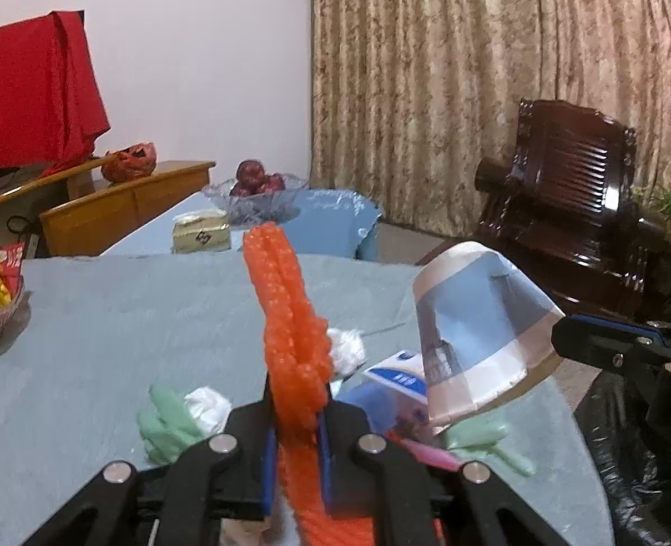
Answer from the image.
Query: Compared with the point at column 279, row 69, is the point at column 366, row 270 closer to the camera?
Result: Yes
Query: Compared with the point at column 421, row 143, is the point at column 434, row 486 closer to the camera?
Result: Yes
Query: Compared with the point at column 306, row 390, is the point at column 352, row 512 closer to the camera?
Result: Yes
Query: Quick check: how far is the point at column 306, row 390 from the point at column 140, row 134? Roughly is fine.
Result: About 1835 millimeters
